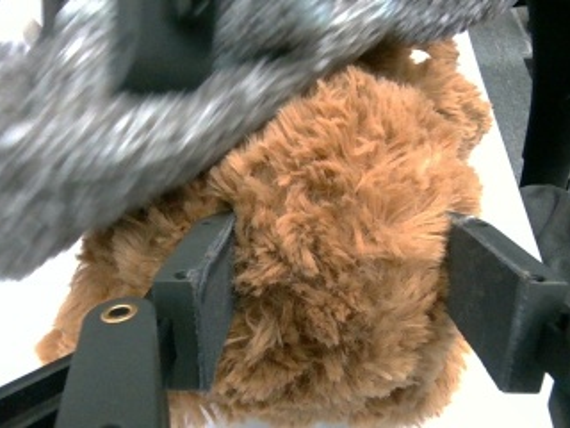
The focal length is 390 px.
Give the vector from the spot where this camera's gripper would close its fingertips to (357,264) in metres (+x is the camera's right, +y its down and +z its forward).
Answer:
(0.003, 0.006, -0.014)

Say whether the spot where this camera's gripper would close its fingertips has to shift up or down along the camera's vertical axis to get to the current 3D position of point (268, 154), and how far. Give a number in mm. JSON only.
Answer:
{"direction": "up", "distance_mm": 23}

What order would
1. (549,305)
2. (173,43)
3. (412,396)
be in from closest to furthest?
(549,305)
(173,43)
(412,396)

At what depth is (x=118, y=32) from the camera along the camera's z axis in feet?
0.278

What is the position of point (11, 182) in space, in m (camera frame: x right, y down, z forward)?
(-0.058, -0.007, 0.085)

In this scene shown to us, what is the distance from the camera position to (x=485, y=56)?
4.313ft

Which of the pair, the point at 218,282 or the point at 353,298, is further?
the point at 353,298

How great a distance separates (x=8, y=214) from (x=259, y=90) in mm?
64

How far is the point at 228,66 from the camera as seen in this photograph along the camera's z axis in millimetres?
93

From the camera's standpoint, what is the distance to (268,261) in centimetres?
8.5

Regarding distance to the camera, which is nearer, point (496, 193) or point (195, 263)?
point (195, 263)

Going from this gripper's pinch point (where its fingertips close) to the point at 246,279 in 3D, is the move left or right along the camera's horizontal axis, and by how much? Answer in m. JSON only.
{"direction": "left", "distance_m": 0.023}

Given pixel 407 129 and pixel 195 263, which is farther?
pixel 407 129

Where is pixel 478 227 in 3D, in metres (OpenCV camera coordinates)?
(0.044, 0.003, 0.086)

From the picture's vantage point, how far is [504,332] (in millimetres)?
71

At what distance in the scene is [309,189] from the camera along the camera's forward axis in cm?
10.1

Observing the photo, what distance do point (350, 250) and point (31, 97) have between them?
79mm

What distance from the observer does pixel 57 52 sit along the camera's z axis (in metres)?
0.085

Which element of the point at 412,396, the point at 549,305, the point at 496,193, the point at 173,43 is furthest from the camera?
the point at 496,193

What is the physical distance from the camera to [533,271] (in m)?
0.068

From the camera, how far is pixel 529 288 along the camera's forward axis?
0.065 m

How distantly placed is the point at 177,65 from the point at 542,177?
0.489 m

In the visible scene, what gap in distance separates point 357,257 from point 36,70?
0.274 ft

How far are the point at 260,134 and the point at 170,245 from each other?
3.7cm

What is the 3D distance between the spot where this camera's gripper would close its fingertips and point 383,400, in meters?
0.052

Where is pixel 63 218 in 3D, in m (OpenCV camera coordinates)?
(-0.051, 0.001, 0.092)

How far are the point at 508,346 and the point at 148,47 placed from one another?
0.311ft
